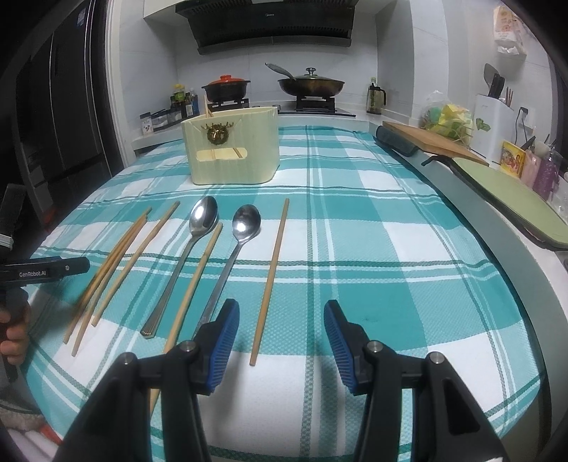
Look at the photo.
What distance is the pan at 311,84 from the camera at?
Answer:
73.9 centimeters
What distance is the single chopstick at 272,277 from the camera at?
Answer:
20.1 centimeters
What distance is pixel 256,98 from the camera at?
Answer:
110.7 centimeters
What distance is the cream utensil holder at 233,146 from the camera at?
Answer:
32.1 centimeters
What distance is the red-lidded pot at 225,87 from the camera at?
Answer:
80.2 centimeters
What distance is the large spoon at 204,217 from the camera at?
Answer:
26.0 centimeters
